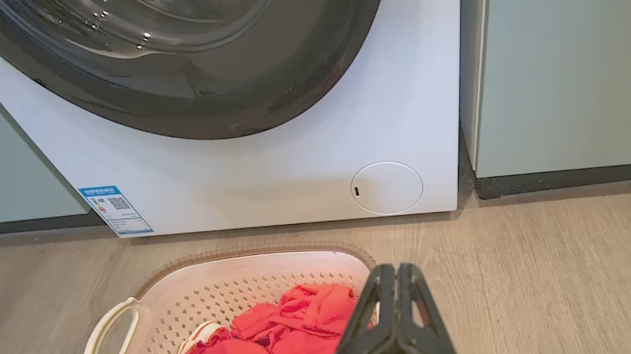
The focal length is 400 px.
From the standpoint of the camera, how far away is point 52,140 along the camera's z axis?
2.073 ft

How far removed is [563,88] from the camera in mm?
488

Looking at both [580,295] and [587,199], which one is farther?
[587,199]

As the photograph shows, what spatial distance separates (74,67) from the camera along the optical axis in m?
0.527

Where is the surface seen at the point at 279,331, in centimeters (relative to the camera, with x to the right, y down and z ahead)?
(-4.4, 18.6, 48.6)

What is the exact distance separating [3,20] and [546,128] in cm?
66.6

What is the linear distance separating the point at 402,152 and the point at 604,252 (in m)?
0.349

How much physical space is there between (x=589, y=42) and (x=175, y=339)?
2.052 feet

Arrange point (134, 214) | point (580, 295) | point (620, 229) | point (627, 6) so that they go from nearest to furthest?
point (627, 6) < point (580, 295) < point (620, 229) < point (134, 214)

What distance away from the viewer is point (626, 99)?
485 mm

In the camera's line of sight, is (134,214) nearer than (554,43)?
No

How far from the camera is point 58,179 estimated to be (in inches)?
27.70

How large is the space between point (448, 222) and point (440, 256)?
0.074 meters

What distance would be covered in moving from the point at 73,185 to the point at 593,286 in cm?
79.9

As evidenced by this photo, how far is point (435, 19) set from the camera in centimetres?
44.6

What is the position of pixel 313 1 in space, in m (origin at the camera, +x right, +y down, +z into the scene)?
(-0.001, -0.178, 0.427)

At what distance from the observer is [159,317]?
0.503 m

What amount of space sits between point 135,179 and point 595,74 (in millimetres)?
673

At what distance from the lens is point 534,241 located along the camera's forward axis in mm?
583

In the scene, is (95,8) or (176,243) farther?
(176,243)

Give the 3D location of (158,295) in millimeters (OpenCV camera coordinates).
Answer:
(-183, 141, 502)

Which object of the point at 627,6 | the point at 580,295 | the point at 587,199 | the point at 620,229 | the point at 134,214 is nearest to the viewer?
the point at 627,6

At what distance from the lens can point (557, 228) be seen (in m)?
0.592
